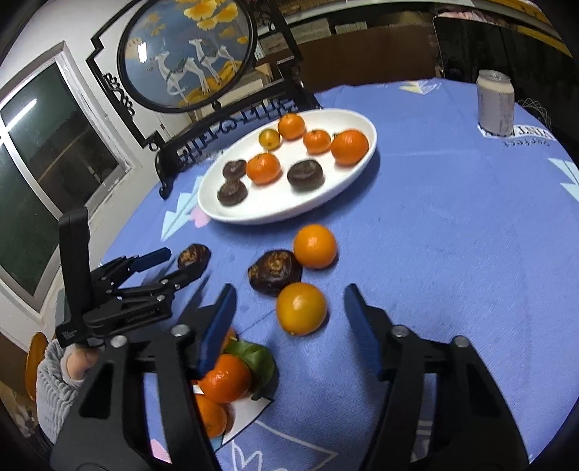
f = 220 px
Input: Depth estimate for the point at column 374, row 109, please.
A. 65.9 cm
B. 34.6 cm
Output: B
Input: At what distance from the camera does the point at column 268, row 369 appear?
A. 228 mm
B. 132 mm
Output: B
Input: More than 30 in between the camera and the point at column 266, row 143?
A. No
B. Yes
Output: A
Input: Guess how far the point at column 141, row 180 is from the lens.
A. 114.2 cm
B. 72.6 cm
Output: A
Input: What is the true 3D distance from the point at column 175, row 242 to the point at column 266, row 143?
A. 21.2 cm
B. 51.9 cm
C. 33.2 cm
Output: A
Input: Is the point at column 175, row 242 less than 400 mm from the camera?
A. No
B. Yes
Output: B
